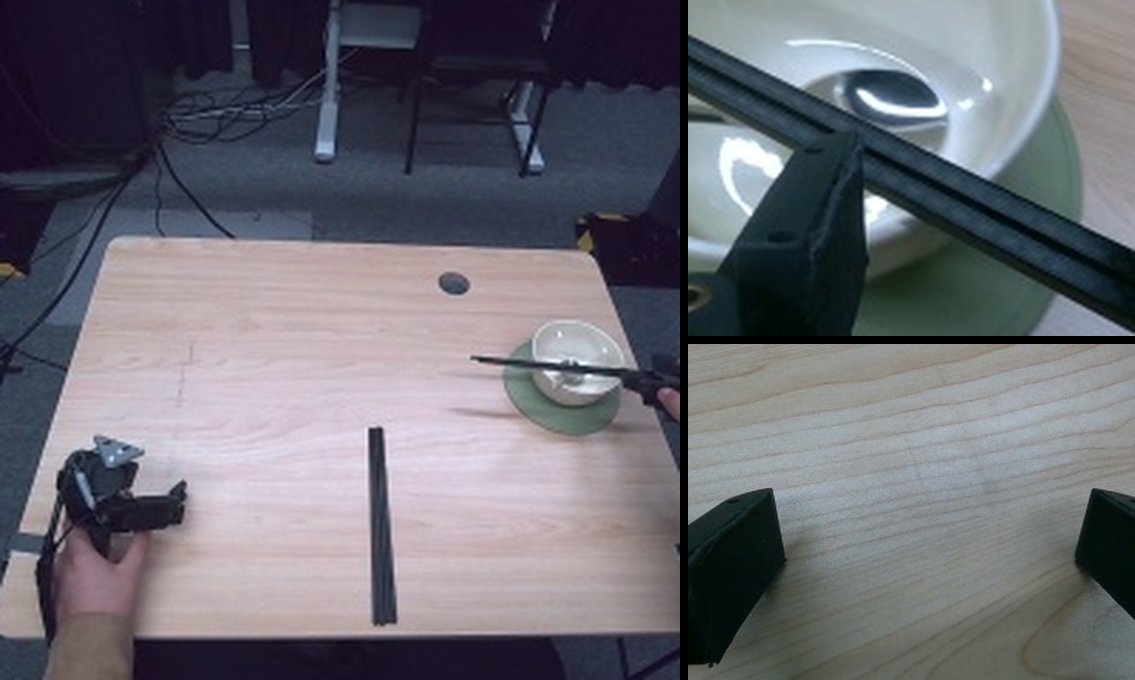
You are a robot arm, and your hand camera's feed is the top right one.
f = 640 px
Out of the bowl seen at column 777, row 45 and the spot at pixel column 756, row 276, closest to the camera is the spot at pixel column 756, row 276.
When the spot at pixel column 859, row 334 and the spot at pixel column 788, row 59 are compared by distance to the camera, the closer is the spot at pixel column 859, row 334.
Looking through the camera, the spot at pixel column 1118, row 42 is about 23.7 cm away.
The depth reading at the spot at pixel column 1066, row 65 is 23.1 cm.
